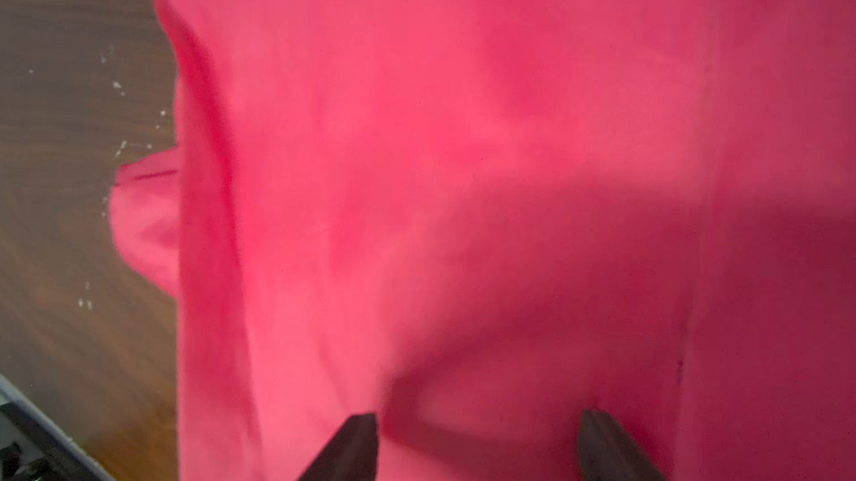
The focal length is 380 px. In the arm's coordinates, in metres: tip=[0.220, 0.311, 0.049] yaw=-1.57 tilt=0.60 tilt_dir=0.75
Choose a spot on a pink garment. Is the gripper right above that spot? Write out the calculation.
Pink garment: at (582, 152)
Spot straight below the gripper: (476, 434)
Error right in the picture: about 0.025 m
Error up in the picture: about 0.066 m
Picture right, in the arm's axes = (cos(yaw), sin(yaw)) = (cos(-1.57), sin(-1.57)) = (0.001, -1.000)
Picture up, in the arm's axes = (-sin(yaw), cos(yaw)) = (1.000, 0.001)
Move = error right * picture right + error up * picture up = 0.025 * (0.001, -1.000) + 0.066 * (1.000, 0.001) = (0.066, -0.025) m
Target = tip + move = (0.220, 0.311) + (0.066, -0.025) = (0.286, 0.286) m
Length of the move = sqrt(0.066^2 + (-0.025)^2) = 0.071 m
Lined up (within 0.02 m)? 0.071 >= 0.02, so no
